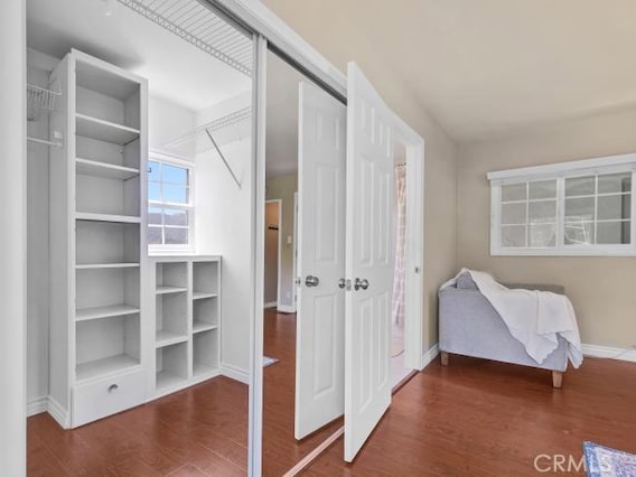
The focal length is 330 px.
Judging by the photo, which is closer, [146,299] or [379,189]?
[146,299]

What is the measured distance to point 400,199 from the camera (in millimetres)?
4742

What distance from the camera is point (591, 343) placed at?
131 inches

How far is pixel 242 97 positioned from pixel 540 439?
2.45 meters

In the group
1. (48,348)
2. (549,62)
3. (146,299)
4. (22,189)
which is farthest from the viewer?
(549,62)

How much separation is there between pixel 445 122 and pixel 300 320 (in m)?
2.81

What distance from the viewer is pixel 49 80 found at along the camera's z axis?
1.05 m

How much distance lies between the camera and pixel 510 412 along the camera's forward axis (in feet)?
7.20

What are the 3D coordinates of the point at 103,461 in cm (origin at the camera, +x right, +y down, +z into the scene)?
(-75, 78, 120)

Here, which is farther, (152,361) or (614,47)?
(614,47)

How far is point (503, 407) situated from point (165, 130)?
267 centimetres

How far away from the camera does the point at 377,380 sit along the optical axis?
2.04 m

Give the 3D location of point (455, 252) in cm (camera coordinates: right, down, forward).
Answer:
(172, 17, 408)

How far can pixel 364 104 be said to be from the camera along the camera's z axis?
5.96ft

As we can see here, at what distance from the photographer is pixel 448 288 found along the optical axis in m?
3.10

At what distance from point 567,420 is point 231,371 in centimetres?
214

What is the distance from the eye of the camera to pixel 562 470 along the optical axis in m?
1.60

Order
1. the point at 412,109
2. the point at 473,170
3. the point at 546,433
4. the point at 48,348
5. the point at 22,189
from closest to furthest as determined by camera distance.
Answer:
1. the point at 22,189
2. the point at 48,348
3. the point at 546,433
4. the point at 412,109
5. the point at 473,170

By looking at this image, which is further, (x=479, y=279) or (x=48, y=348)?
(x=479, y=279)

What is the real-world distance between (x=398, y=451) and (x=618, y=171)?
3.45 meters

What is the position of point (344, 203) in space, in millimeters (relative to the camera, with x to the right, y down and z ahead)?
(166, -217, 2034)

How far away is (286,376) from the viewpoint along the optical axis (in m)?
1.63

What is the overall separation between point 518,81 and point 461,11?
1.07m
